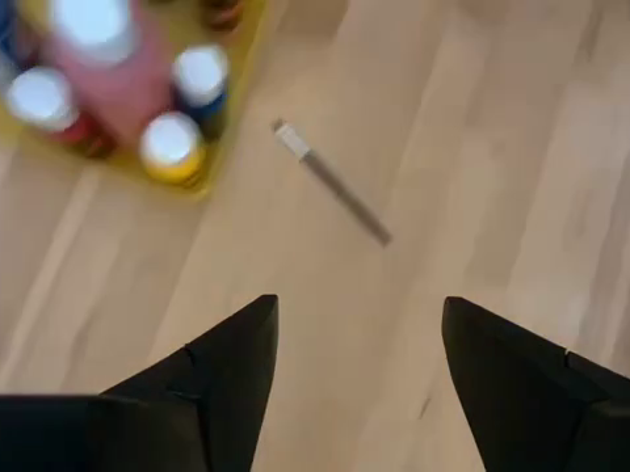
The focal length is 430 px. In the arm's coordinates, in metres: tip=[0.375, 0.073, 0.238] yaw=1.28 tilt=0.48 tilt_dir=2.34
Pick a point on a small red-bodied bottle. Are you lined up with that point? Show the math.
Small red-bodied bottle: at (41, 100)
Spot straight below the gripper: (260, 283)
Error right in the image ≈ -0.126 m
Error up in the image ≈ 0.101 m
Image right, in the arm's axes = (cos(yaw), sin(yaw)) = (cos(1.28), sin(1.28)) = (0.287, 0.958)
Image up, in the arm's axes = (-sin(yaw), cos(yaw)) = (-0.958, 0.287)
Move = error right × image right + error up × image up = -0.126 × (0.287, 0.958) + 0.101 × (-0.958, 0.287) = (-0.133, -0.092) m
Target = tip + move = (0.375, 0.073) + (-0.133, -0.092) = (0.242, -0.019) m
Length of the move = √((-0.133)² + (-0.092)²) = 0.162 m
Lined up (within 0.02 m)? 0.162 ≥ 0.02, so no
